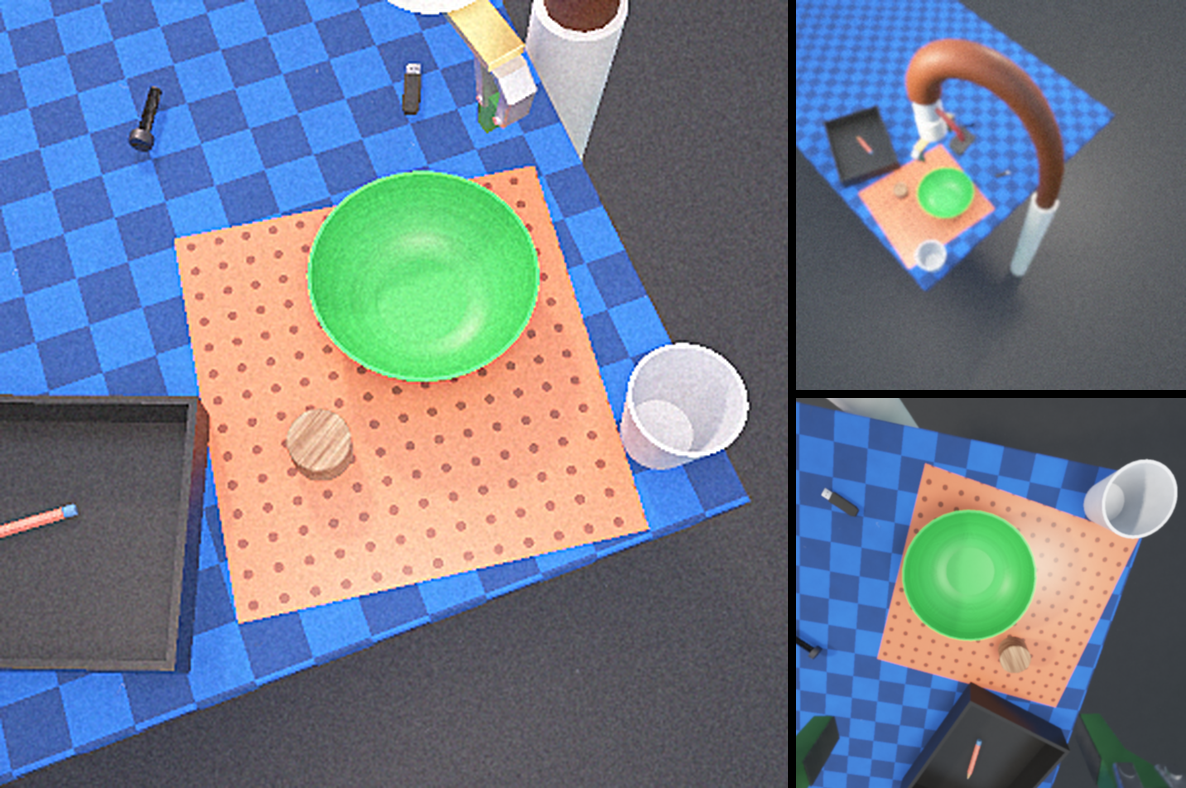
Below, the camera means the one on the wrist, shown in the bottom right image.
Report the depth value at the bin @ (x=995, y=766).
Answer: ~547 mm
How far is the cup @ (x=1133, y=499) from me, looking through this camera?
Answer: ~390 mm
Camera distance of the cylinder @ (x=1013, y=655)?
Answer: ~437 mm
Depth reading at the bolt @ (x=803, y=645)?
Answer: ~434 mm
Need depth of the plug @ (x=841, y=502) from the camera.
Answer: ~378 mm
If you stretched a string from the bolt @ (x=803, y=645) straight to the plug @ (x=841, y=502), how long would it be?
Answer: ~247 mm
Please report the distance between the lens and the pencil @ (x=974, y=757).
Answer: ~527 mm
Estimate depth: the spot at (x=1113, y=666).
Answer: ~1588 mm
